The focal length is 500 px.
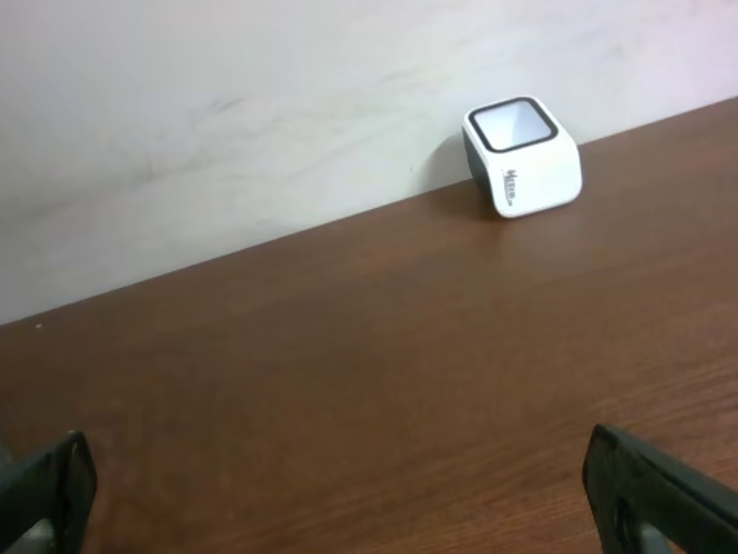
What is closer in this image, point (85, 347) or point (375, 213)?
point (85, 347)

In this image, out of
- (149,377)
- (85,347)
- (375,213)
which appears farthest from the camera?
(375,213)

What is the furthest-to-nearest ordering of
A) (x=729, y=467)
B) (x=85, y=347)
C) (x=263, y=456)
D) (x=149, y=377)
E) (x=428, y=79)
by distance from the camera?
1. (x=428, y=79)
2. (x=85, y=347)
3. (x=149, y=377)
4. (x=263, y=456)
5. (x=729, y=467)

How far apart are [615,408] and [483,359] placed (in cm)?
9.0

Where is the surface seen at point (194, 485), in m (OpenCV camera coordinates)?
(-0.116, 0.139, 0.325)

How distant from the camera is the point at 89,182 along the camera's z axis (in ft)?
1.884

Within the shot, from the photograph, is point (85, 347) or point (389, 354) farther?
point (85, 347)

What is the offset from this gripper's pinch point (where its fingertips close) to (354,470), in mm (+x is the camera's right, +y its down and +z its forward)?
(-3, 85, 211)

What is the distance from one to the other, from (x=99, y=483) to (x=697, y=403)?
0.392 metres

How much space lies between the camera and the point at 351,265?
1.735ft

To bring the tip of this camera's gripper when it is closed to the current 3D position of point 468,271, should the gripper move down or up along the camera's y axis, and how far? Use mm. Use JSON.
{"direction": "up", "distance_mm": 39}

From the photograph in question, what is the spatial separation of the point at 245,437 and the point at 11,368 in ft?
1.149

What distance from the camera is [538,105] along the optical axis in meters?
0.545

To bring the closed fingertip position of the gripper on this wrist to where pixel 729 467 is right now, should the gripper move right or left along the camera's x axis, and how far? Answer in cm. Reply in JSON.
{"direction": "right", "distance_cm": 18.5}

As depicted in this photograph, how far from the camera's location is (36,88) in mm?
523

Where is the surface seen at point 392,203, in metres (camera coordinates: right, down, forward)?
(0.029, -0.092, 0.633)

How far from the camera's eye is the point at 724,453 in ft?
0.860

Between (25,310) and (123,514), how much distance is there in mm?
445

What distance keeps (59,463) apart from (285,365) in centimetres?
33.3

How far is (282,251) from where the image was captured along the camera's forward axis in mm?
601

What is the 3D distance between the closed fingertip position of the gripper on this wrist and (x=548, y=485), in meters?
0.215

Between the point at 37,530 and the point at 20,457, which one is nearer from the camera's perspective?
the point at 37,530

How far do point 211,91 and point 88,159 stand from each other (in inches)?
6.54

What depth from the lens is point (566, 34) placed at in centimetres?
58.2

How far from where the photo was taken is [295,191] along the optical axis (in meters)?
0.618

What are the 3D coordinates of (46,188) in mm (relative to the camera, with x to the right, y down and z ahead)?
(-383, -105, 570)

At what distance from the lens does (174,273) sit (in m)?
0.628
